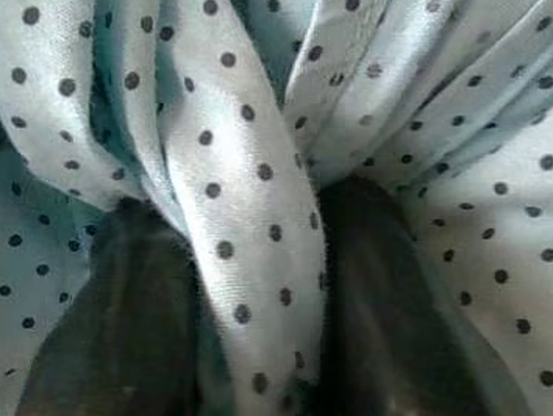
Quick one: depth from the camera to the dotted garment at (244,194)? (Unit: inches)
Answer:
2.6 inches
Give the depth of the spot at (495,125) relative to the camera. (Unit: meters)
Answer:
0.090 meters
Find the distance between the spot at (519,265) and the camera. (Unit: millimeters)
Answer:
94 millimeters
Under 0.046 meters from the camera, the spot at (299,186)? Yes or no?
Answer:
No
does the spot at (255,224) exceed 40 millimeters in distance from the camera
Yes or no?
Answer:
Yes
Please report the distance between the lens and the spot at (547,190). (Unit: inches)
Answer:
3.6 inches
